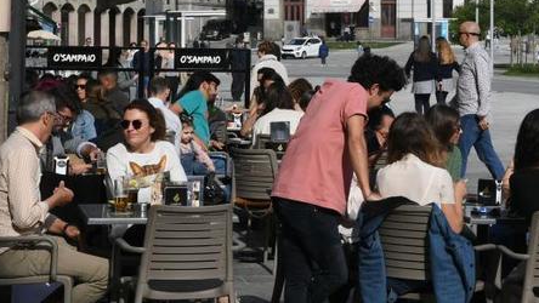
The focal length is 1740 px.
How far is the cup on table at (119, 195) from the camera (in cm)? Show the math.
Edge pixels: (117, 178), (122, 213)
Actual size ≈ 22.3 cm
Apparent size = √((122 − 117)² + (213 − 178)²) = 35 px
Distance = focal length × actual size ÷ apparent size = 1740 × 22.3 ÷ 35 = 1108.6 cm
